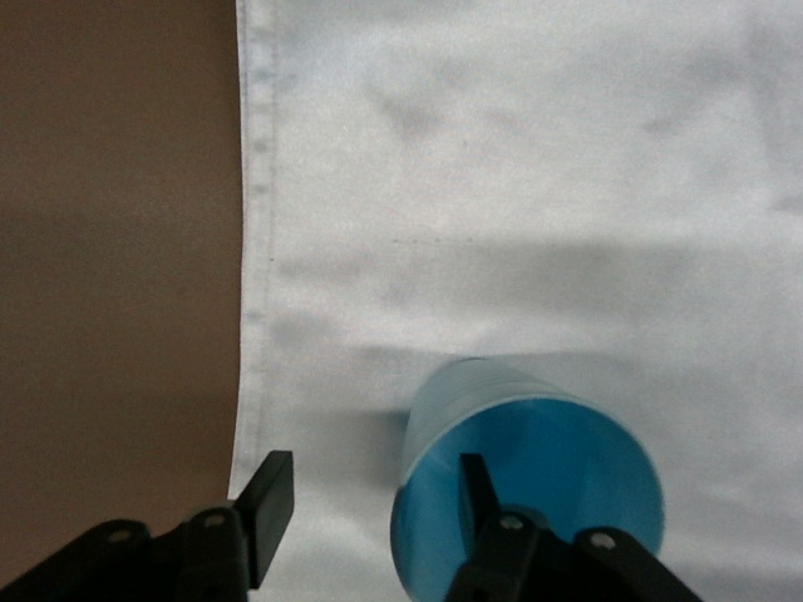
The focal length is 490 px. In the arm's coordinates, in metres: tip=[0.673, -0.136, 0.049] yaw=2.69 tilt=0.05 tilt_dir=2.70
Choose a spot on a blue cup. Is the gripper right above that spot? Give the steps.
Blue cup: pixel (561, 460)
Going straight down, the gripper lands at: (376, 440)
Error right in the picture ≈ 0.073 m
Error up in the picture ≈ -0.001 m
Picture right, in the arm's axes = (cos(yaw), sin(yaw)) = (cos(2.69), sin(2.69)) = (-0.900, 0.436)
Picture up, in the arm's axes = (-sin(yaw), cos(yaw)) = (-0.436, -0.900)
Move = error right * picture right + error up * picture up = 0.073 * (-0.900, 0.436) + (-0.001) * (-0.436, -0.900) = (-0.065, 0.033) m
New position = tip + move = (0.673, -0.136) + (-0.065, 0.033) = (0.608, -0.103) m
Length of the move = sqrt((-0.065)^2 + 0.033^2) = 0.073 m
Lined up (within 0.02 m)? 0.073 >= 0.02, so no
